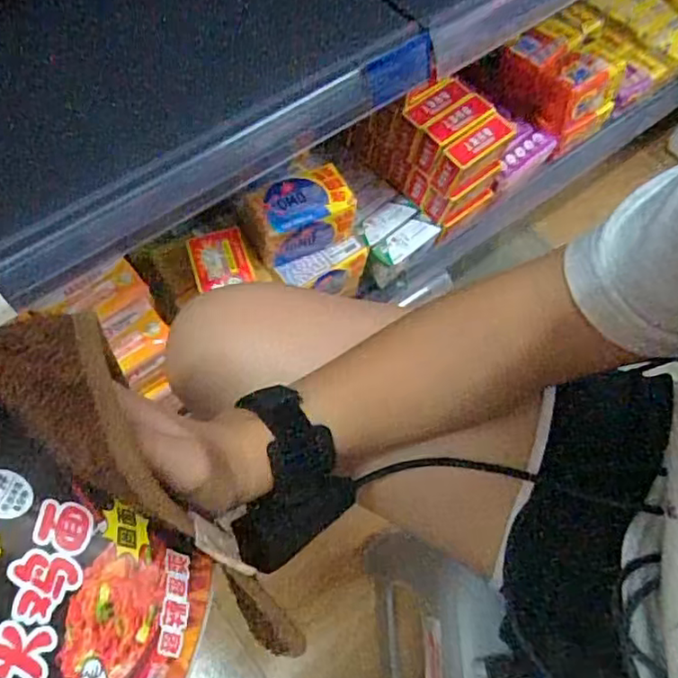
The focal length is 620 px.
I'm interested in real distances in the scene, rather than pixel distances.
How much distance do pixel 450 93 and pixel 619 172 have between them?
54.7cm

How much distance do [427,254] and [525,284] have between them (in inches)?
19.60

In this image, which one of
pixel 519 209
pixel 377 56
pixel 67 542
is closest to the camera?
pixel 67 542

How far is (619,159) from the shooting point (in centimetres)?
114.7

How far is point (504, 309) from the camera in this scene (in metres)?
0.376

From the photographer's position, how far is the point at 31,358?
234mm

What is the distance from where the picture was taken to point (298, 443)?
32.1 cm

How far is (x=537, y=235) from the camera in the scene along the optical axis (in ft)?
3.705

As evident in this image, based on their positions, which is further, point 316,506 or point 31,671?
point 316,506

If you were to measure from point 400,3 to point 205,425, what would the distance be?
1.444ft

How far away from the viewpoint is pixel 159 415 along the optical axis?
26.8 cm

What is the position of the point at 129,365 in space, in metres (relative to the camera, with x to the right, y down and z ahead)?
(-0.216, 0.027, 0.617)

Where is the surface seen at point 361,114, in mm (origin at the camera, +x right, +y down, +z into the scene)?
(18, -211, 586)

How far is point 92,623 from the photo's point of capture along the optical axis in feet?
0.636

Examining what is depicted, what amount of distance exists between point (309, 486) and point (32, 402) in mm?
159

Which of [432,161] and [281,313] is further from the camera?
[432,161]

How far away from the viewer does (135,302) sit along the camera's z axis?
0.650 m

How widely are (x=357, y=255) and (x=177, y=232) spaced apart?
0.678 feet

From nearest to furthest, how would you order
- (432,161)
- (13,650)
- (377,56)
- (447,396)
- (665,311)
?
(13,650) → (665,311) → (447,396) → (377,56) → (432,161)

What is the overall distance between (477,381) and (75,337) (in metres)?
0.228

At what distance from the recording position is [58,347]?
0.781 ft

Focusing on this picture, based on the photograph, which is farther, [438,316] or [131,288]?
[131,288]

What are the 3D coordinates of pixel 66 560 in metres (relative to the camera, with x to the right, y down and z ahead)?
(-0.091, 0.073, 0.197)
